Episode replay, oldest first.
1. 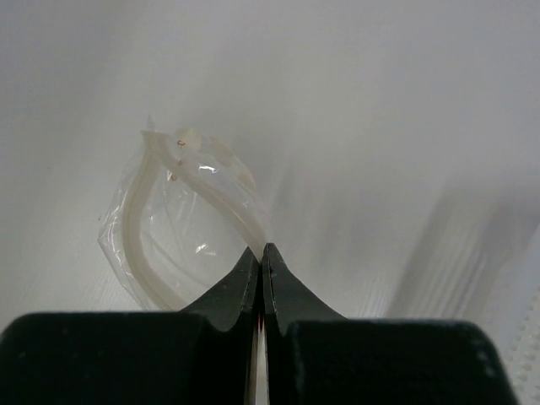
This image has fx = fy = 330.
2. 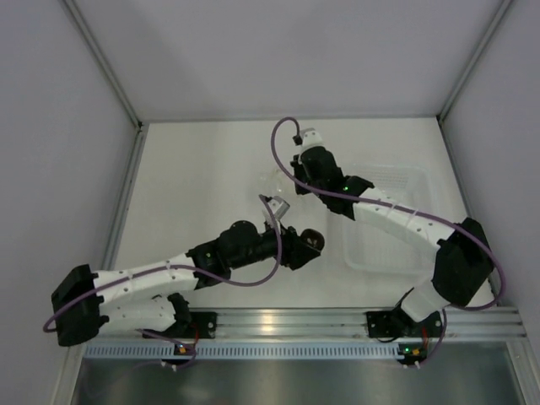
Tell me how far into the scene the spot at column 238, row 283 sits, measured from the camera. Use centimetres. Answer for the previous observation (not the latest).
I'd estimate 10 cm.
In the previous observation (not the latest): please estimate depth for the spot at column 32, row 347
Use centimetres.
That's 3 cm.
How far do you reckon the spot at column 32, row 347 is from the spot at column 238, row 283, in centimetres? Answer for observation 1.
It comes to 7 cm.
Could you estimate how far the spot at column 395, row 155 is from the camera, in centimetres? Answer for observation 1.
Looks like 33 cm.
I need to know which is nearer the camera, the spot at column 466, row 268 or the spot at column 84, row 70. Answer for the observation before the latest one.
The spot at column 466, row 268.
